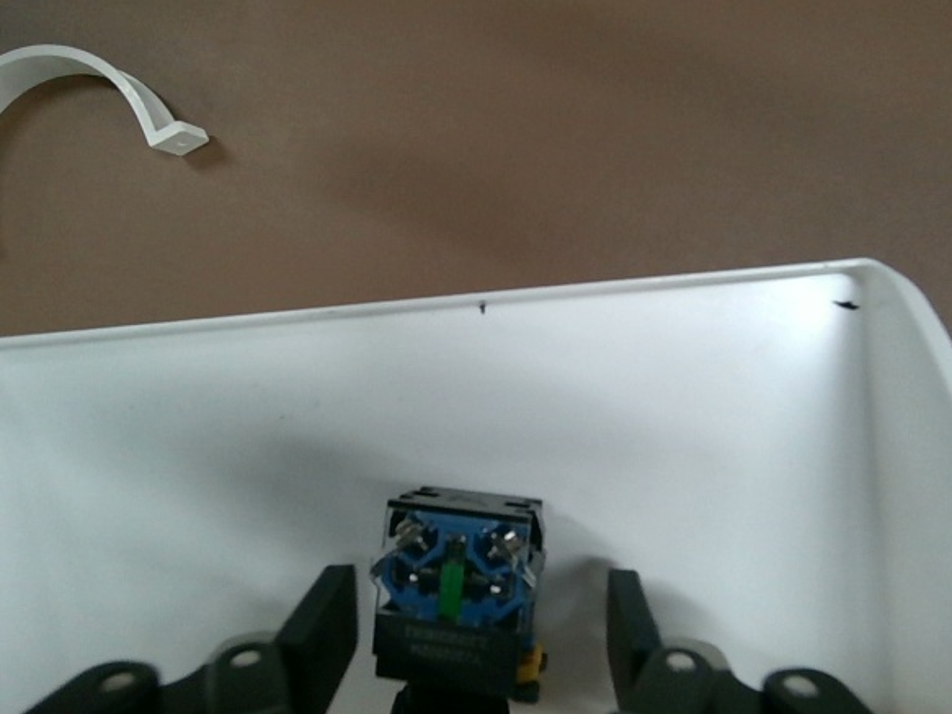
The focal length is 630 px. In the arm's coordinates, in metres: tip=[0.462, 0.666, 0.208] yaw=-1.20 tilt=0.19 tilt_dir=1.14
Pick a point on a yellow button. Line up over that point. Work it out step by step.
Yellow button: pixel (456, 602)
Spot straight below the gripper: (485, 597)
Error right in the image ≈ -0.002 m
Error up in the image ≈ 0.007 m
Image right, in the arm's axes = (cos(yaw), sin(yaw)) = (cos(-1.20), sin(-1.20)) = (0.362, -0.932)
Image up, in the arm's axes = (-sin(yaw), cos(yaw)) = (0.932, 0.362)
Move = error right × image right + error up × image up = -0.002 × (0.362, -0.932) + 0.007 × (0.932, 0.362) = (0.006, 0.004) m
Target = tip + move = (0.462, 0.666) + (0.006, 0.004) = (0.468, 0.670) m
Length of the move = √(0.006² + 0.004²) = 0.007 m
Lined up before the move (within 0.02 m)? 0.007 < 0.02, so yes
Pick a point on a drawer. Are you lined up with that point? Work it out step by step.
Drawer: pixel (686, 397)
Spot straight below the gripper: (485, 597)
Error right in the image ≈ 0.052 m
Error up in the image ≈ 0.052 m
Image right, in the arm's axes = (cos(yaw), sin(yaw)) = (cos(-1.20), sin(-1.20)) = (0.362, -0.932)
Image up, in the arm's axes = (-sin(yaw), cos(yaw)) = (0.932, 0.362)
Move = error right × image right + error up × image up = 0.052 × (0.362, -0.932) + 0.052 × (0.932, 0.362) = (0.067, -0.030) m
Target = tip + move = (0.462, 0.666) + (0.067, -0.030) = (0.529, 0.636) m
Length of the move = √(0.067² + (-0.030)²) = 0.073 m
Lined up (within 0.02 m)? 0.073 ≥ 0.02, so no
